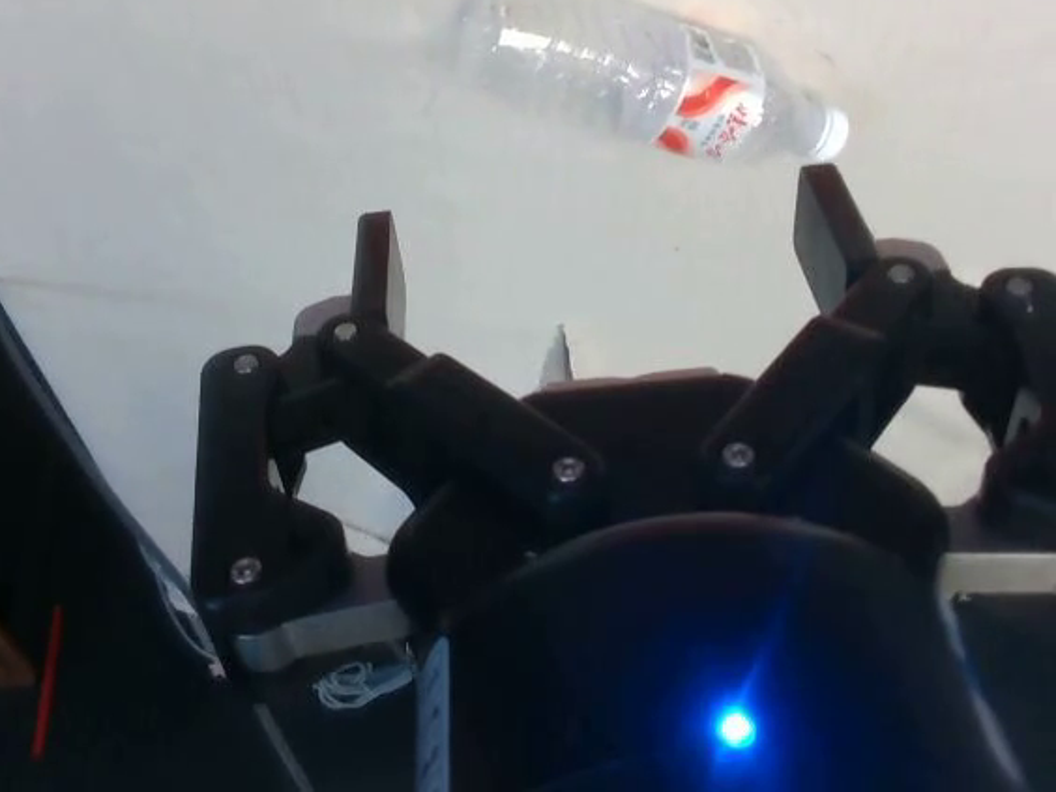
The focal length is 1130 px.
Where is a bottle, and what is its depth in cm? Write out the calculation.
Location: (637, 66)
Edge pixels: (449, 9), (845, 141)
Size in the image = √((845 - 449)² + (141 - 9)²) = 417 px
Physical size ≈ 23.7 cm
Depth = focal length · physical size / size in the image = 1130 · 23.7 / 417 = 64.2 cm
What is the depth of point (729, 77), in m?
0.60
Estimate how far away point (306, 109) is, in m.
0.66
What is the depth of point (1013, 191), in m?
0.76
